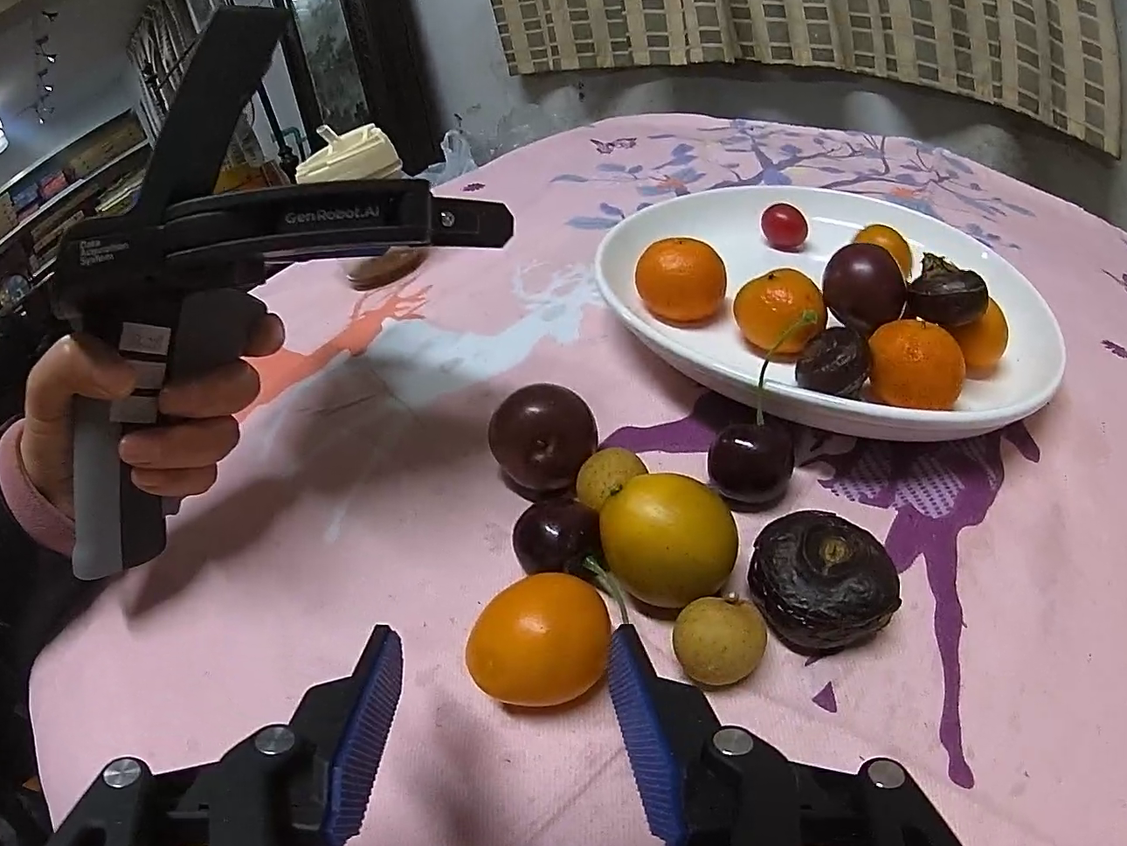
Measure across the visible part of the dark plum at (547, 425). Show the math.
True span: about 3.8 cm
Edges: (512, 482), (570, 390)
Apparent span = sqrt((570 - 512)^2 + (482 - 390)^2) = 109 px
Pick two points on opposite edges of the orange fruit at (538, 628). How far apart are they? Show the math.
True span: about 3.4 cm
Edges: (530, 705), (545, 572)
Apparent span = sqrt((545 - 530)^2 + (705 - 572)^2) = 134 px
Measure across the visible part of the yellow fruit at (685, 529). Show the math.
True span: about 3.6 cm
Edges: (608, 564), (728, 511)
Apparent span = sqrt((728 - 608)^2 + (564 - 511)^2) = 131 px
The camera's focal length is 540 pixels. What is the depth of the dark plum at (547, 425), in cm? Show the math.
Depth = focal length * true span / apparent span = 540 * 3.8 / 109 = 18.8 cm
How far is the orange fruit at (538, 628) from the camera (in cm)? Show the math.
Depth = focal length * true span / apparent span = 540 * 3.4 / 134 = 13.7 cm
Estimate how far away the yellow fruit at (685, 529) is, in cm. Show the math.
Depth = focal length * true span / apparent span = 540 * 3.6 / 131 = 14.8 cm
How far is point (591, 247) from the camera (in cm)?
34.7
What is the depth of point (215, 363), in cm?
17.2
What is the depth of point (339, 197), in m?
0.130
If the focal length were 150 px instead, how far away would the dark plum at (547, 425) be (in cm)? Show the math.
Depth = focal length * true span / apparent span = 150 * 3.8 / 109 = 5.2 cm
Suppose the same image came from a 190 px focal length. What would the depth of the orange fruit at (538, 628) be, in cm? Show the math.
Depth = focal length * true span / apparent span = 190 * 3.4 / 134 = 4.8 cm
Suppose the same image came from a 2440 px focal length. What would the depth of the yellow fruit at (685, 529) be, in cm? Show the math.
Depth = focal length * true span / apparent span = 2440 * 3.6 / 131 = 67.1 cm
